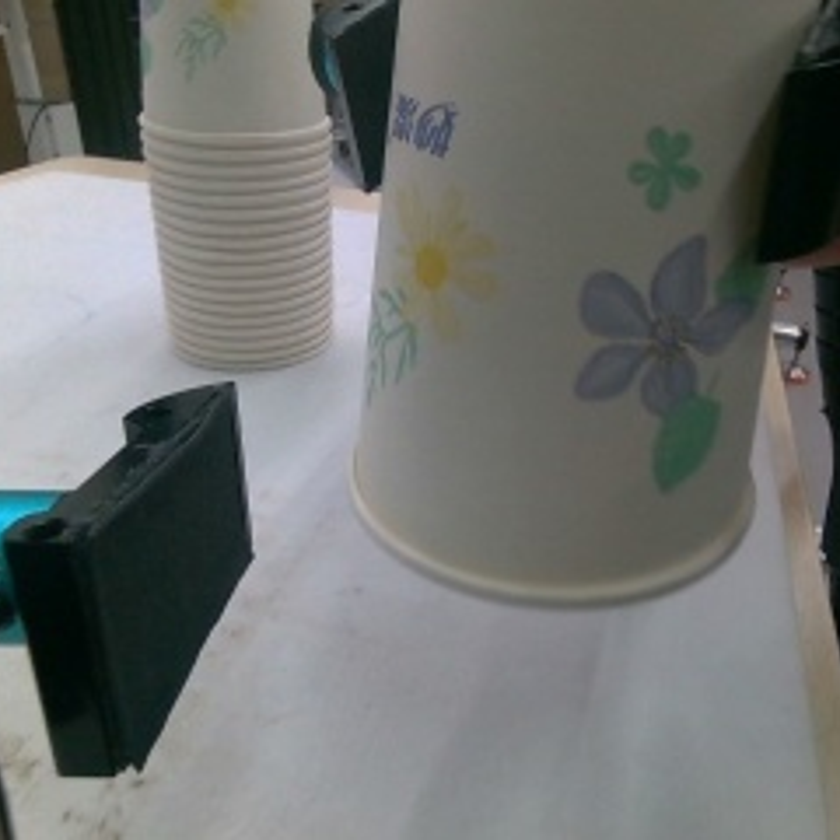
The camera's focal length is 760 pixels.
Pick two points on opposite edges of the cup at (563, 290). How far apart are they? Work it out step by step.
True size ~ 5.5 cm
Edges: (376, 270), (769, 312)
Size in the image = sqrt((769 - 376)**2 + (312 - 270)**2) = 395 px
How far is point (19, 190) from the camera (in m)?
0.51
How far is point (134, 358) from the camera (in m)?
0.32
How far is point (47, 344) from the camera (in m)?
0.33
